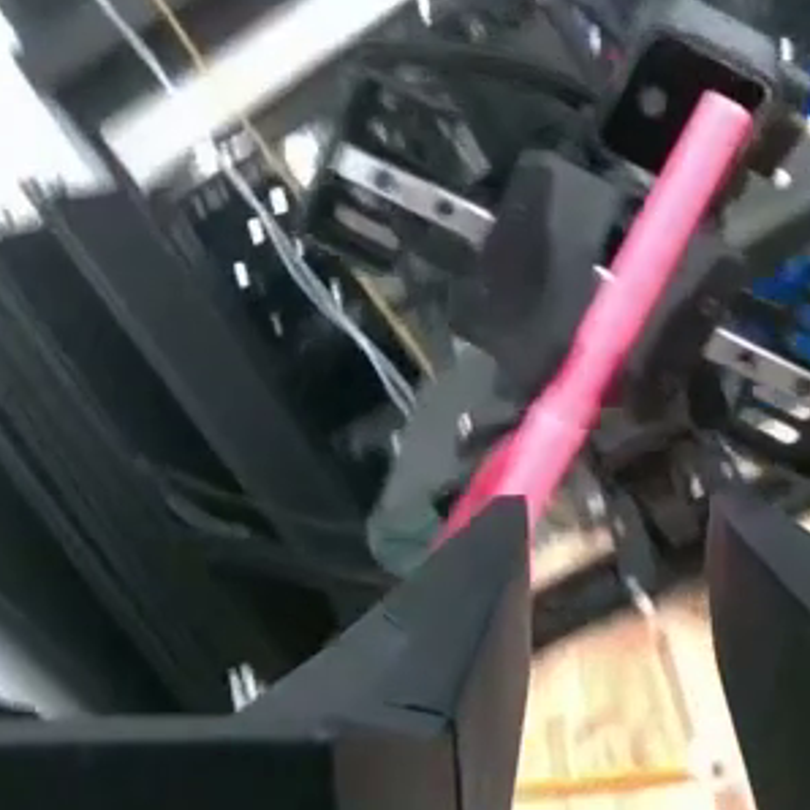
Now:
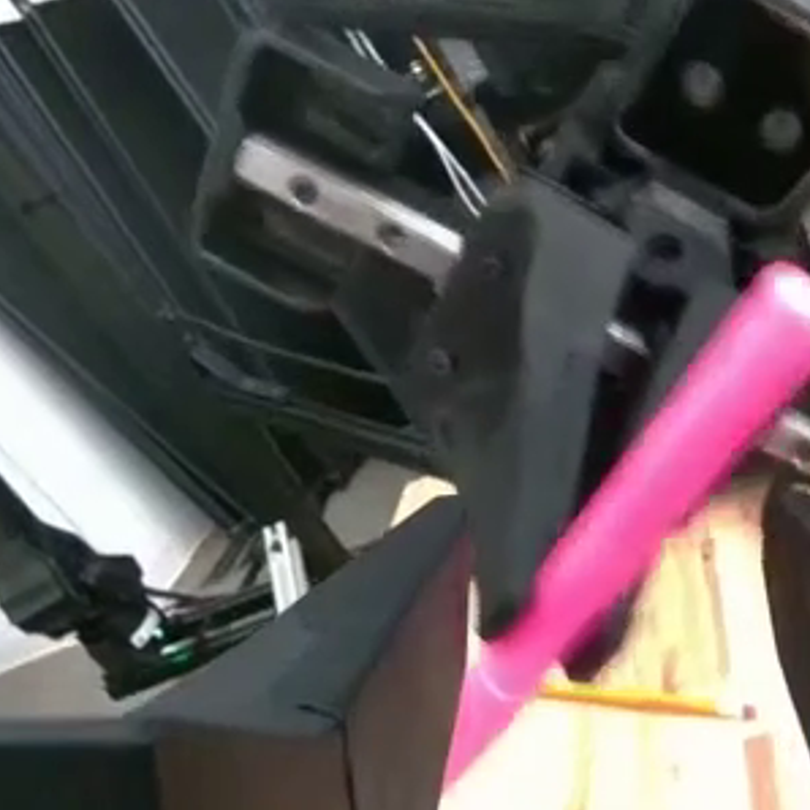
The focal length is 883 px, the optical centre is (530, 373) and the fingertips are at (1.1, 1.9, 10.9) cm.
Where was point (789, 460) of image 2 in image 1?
[735, 367]
